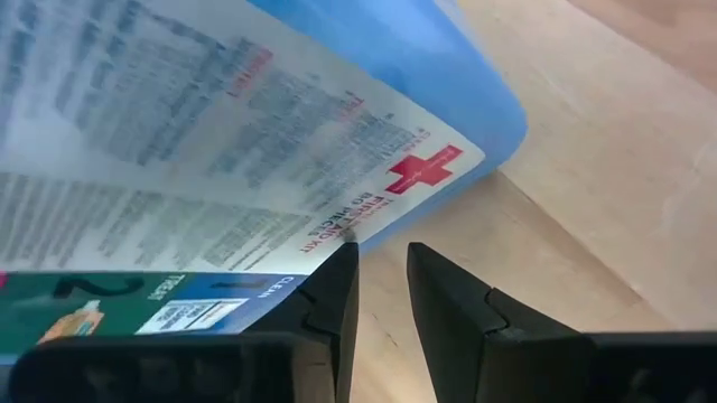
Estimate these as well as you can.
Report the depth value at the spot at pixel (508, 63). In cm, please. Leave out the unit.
9.7
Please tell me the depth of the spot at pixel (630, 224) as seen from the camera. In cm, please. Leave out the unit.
8.6
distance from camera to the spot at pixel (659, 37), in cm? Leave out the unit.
7.9
